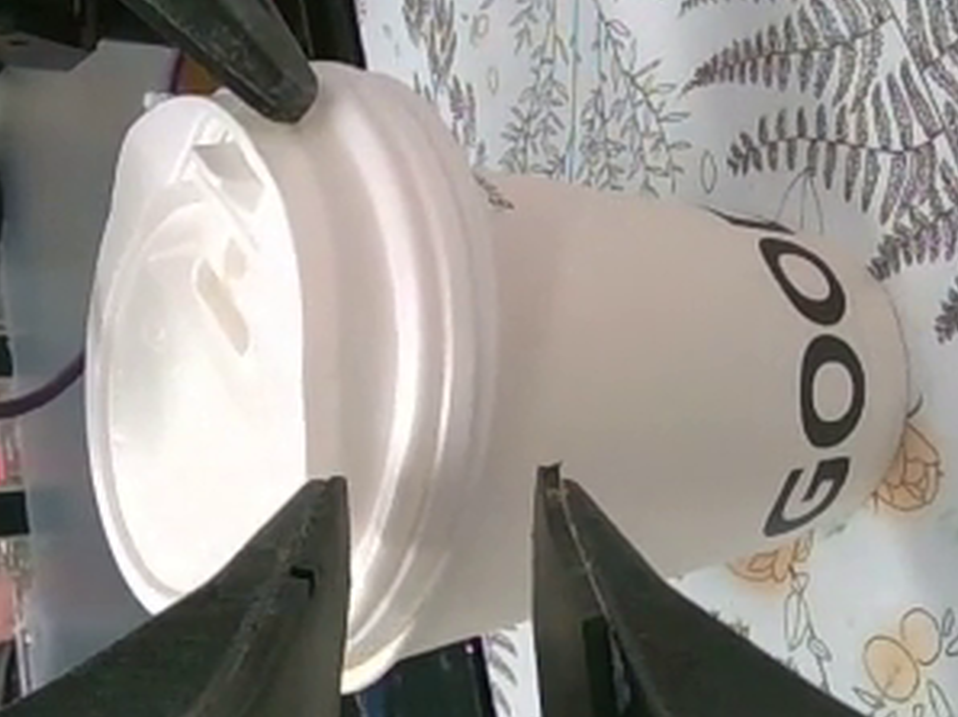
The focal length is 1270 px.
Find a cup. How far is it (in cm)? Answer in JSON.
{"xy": [326, 300], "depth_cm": 15.9}
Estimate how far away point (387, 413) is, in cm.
16.1
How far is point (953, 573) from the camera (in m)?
0.226
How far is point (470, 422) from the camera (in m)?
0.161
